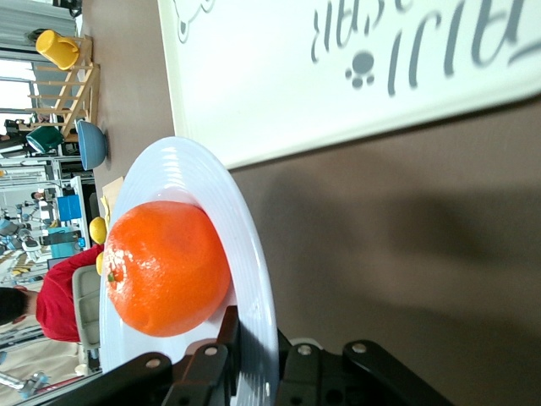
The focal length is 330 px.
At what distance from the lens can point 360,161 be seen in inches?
7.55

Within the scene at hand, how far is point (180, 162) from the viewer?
18.1 cm

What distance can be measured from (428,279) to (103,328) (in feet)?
0.810

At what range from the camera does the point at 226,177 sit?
14.7 centimetres

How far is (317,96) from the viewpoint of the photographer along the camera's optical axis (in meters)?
0.210

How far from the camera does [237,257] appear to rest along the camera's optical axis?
5.53 inches

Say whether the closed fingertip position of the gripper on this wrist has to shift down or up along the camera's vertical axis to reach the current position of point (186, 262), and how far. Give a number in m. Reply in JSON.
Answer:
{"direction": "up", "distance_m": 0.031}

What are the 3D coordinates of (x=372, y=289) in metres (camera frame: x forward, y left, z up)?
(0.195, -0.059, -0.051)

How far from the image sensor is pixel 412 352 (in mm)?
176

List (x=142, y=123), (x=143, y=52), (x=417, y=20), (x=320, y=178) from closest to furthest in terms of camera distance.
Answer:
1. (x=417, y=20)
2. (x=320, y=178)
3. (x=143, y=52)
4. (x=142, y=123)

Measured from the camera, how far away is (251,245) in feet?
0.430

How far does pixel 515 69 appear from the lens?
0.123 metres

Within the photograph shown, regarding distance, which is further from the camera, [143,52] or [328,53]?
[143,52]

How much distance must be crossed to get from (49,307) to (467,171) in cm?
190.5

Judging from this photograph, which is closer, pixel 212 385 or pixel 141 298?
pixel 212 385

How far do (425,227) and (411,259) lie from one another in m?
0.020

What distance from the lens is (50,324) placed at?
1.558m

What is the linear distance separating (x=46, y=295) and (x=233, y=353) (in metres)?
1.866

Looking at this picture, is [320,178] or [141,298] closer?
[141,298]

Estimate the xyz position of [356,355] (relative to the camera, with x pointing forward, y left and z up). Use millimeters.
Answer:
(105, -27, -49)

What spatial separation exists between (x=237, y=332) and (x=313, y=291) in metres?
0.112

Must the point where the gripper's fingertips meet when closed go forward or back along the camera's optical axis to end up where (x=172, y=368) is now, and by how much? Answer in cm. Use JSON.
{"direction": "back", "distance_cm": 5.4}

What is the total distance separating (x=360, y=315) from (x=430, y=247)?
6.8cm

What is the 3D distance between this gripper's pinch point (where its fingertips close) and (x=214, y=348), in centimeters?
4.6

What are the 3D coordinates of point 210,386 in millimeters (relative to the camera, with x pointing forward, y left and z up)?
(90, 17, -51)

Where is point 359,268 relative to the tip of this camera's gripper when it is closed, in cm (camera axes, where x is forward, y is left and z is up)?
(3.7, -6.4, 2.0)

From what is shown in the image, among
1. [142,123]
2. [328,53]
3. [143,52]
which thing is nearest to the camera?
[328,53]
